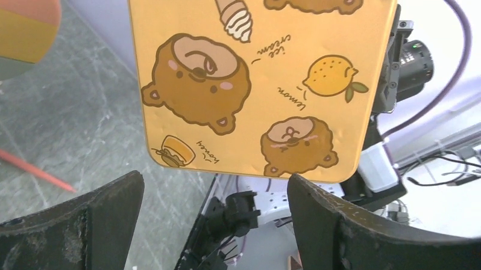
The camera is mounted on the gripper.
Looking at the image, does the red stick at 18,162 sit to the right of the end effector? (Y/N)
N
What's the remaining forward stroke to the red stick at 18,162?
About 5.9 in.
